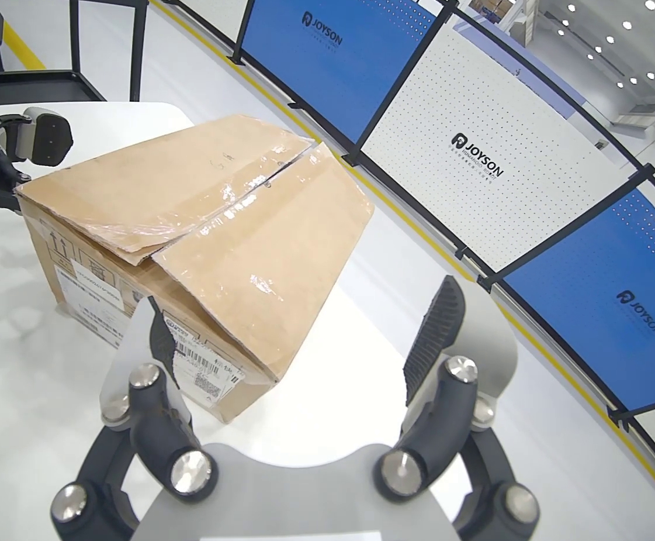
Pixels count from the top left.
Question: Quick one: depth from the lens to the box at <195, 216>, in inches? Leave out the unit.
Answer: 8.7

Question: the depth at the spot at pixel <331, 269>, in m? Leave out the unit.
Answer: 0.278

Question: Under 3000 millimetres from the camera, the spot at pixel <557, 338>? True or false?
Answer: true

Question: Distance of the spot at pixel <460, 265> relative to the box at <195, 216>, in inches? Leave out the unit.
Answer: 90.6

